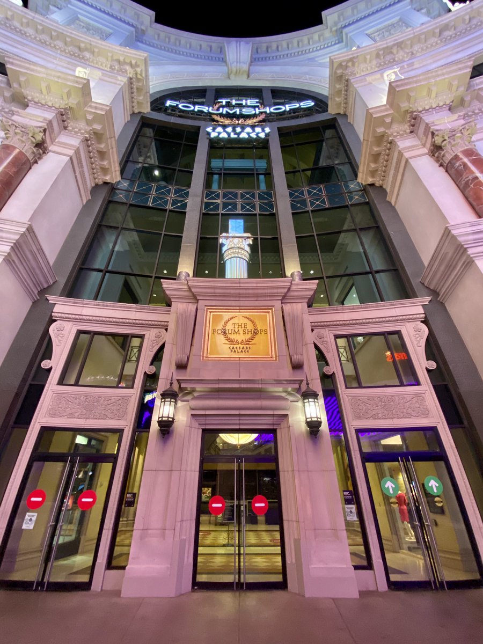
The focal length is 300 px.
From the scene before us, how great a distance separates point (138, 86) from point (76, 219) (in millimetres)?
10421

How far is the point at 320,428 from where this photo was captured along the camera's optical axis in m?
7.04

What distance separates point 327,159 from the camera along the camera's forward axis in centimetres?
1639

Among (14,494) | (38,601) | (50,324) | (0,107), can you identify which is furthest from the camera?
(0,107)

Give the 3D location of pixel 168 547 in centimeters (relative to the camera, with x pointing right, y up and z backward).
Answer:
(-144, -445, -598)

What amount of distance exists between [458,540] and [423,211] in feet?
30.8

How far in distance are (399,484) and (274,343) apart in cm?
457

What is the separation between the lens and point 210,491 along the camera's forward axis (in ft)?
23.1

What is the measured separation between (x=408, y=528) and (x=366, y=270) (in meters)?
8.01

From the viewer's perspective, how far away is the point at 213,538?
6727 millimetres

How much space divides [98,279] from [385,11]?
26590mm

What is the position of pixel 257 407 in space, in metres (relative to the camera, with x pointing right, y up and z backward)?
(0.39, -2.08, -7.39)

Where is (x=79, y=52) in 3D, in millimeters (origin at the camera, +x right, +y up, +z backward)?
(-8144, 13501, -15172)

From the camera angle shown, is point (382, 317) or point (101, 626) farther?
point (382, 317)

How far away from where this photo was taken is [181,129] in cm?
1800

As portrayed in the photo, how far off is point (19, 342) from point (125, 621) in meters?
7.26

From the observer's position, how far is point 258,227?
13414 millimetres

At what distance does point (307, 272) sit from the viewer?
1217cm

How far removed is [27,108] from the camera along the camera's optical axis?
11.6 metres

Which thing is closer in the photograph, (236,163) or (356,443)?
(356,443)

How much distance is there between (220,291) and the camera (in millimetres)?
8852

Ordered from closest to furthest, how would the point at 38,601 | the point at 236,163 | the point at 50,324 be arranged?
the point at 38,601 < the point at 50,324 < the point at 236,163
